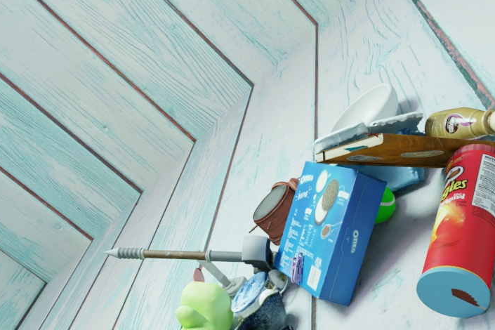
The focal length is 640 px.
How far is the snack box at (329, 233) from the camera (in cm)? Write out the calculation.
Endpoints: (351, 168), (311, 295)
Actual size ≈ 21.3 cm
Size in pixels = √((351 - 311)² + (295 - 168)²) = 133 px
Depth = focal length × actual size / size in pixels = 640 × 21.3 / 133 = 102.5 cm
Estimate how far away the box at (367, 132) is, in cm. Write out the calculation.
Endpoints: (313, 144), (422, 118)
Actual size ≈ 19.3 cm
Size in pixels = √((422 - 313)² + (144 - 118)²) = 112 px
Depth = focal length × actual size / size in pixels = 640 × 19.3 / 112 = 110.3 cm
